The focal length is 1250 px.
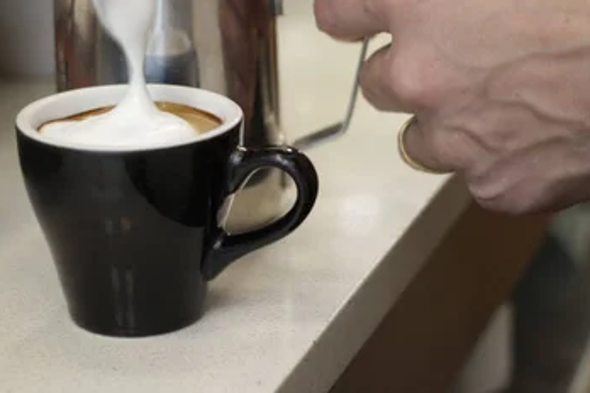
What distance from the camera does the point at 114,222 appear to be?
1.52 feet

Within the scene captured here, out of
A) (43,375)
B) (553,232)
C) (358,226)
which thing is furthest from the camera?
(553,232)

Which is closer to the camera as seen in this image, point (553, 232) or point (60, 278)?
point (60, 278)

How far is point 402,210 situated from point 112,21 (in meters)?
0.18

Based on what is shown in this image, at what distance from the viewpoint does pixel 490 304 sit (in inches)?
30.0

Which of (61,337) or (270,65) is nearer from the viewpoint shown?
(61,337)

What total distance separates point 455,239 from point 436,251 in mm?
35

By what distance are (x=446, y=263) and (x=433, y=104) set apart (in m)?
0.14

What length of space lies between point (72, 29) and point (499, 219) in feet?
1.05

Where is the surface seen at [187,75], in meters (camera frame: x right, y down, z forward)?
(-0.05, -0.05, 0.55)

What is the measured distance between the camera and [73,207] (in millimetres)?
465

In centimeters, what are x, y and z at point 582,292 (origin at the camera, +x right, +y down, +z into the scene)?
(27, 9, 118)

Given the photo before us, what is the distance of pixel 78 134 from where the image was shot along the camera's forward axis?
0.48 metres

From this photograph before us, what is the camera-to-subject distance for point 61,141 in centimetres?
46

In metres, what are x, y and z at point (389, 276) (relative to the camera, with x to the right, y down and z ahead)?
(0.04, 0.04, 0.56)

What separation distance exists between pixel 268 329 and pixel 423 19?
148mm

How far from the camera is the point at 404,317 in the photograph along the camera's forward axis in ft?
1.97

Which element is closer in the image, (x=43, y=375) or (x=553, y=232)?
(x=43, y=375)

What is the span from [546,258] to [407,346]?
0.63 m

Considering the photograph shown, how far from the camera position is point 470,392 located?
3.11 ft

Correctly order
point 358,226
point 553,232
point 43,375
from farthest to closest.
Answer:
point 553,232 > point 358,226 > point 43,375

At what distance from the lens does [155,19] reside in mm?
535

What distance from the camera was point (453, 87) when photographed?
54cm
